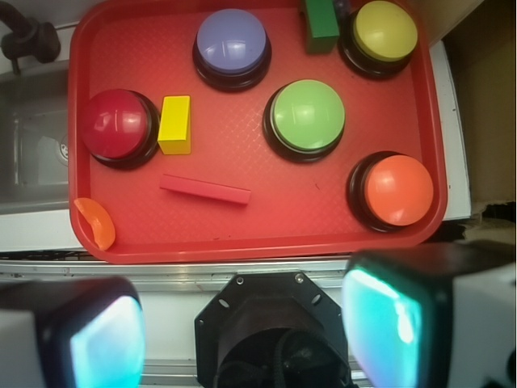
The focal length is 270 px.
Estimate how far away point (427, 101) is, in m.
0.286
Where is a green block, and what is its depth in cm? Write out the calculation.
Pixel: (321, 25)
Opposite edges: (306, 27), (337, 24)
Span in pixels = √((337 − 306)² + (27 − 24)²) = 31 px
Physical span ≈ 3.3 cm
Depth = focal length × physical span / span in pixels = 270 × 3.3 / 31 = 28.7 cm
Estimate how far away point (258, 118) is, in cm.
29.2
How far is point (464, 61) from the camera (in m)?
0.290
